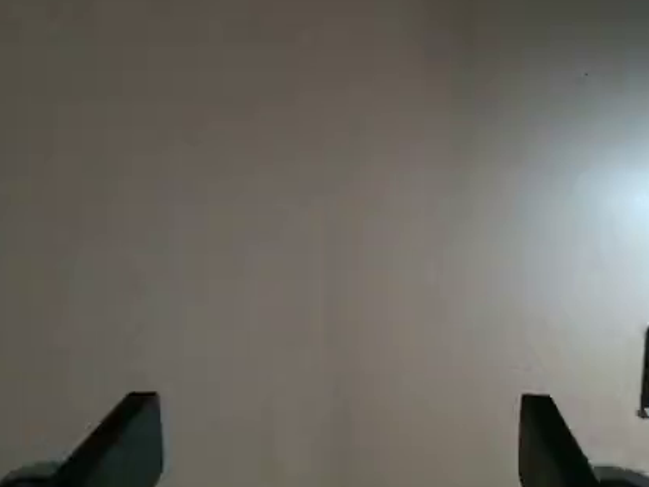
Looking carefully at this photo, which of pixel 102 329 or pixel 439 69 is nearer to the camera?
pixel 439 69

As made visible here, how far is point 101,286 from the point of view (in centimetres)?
58.6

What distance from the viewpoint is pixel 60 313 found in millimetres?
592

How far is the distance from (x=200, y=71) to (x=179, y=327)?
236 millimetres

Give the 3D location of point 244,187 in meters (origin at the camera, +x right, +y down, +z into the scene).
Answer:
(-0.072, -0.051, 0.561)

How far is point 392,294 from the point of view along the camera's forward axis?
0.569 metres

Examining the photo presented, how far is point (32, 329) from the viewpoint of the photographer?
0.597 metres

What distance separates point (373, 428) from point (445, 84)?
12.98 inches

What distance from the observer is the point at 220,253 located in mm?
572

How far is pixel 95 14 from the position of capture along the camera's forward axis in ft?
1.782

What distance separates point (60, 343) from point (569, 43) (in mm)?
544

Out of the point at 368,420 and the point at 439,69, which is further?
the point at 368,420

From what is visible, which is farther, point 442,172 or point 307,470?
point 307,470

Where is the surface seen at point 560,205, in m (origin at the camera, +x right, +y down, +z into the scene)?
(0.218, -0.035, 0.546)

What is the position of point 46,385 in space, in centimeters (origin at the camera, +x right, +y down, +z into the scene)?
(-26.0, 13.3, 60.5)

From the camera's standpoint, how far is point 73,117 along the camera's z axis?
0.561 metres

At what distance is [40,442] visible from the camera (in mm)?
613

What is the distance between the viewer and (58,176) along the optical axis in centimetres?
57.1

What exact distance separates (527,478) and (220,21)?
1.623ft

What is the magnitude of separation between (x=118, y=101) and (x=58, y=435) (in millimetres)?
322

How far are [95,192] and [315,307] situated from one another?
8.91 inches
